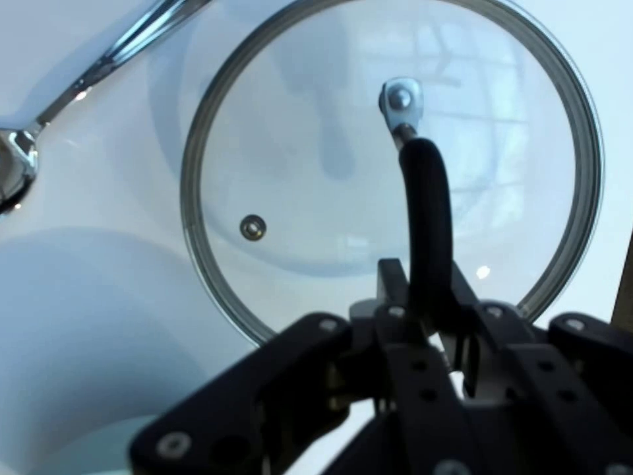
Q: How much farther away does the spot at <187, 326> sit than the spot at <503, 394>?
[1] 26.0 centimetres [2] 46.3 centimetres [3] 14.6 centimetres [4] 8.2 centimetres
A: 3
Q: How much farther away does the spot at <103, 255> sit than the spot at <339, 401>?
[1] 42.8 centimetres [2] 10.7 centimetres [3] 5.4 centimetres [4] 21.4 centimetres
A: 2
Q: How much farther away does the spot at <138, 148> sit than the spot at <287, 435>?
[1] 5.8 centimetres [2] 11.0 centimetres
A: 2
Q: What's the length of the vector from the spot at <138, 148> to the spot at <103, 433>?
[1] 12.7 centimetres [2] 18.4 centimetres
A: 1
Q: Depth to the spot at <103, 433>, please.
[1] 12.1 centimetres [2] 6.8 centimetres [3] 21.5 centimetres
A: 3
